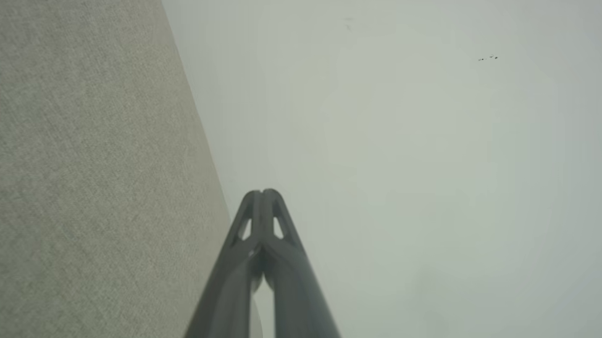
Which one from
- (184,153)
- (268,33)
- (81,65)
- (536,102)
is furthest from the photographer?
(536,102)

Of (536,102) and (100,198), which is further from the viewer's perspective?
(536,102)

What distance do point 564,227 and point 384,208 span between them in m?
0.524

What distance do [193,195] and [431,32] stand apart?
522 mm

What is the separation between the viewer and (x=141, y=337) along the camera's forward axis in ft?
0.724

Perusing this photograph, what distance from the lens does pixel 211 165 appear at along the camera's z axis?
438mm

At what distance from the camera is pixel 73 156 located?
0.576 ft

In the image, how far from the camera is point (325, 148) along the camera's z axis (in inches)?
27.45

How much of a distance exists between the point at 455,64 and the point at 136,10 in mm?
576

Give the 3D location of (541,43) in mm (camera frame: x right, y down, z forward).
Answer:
(462, -242, 606)

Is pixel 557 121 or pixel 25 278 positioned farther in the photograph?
pixel 557 121

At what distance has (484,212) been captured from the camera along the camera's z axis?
824 millimetres

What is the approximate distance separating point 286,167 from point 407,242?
0.422 m

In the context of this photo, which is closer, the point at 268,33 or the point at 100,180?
the point at 100,180

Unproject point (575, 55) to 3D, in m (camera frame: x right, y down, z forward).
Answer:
(0.543, -0.225, 0.622)

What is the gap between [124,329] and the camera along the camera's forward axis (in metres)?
0.203

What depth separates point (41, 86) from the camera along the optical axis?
15.7cm

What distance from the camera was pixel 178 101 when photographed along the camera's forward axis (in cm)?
34.9

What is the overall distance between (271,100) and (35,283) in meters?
0.534

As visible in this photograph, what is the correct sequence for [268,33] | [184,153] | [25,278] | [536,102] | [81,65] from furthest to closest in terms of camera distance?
1. [536,102]
2. [268,33]
3. [184,153]
4. [81,65]
5. [25,278]

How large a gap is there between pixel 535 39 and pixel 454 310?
0.855 meters

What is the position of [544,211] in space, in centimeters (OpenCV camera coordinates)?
(64.4, 11.2, 83.2)

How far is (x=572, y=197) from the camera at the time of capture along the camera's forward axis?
811mm
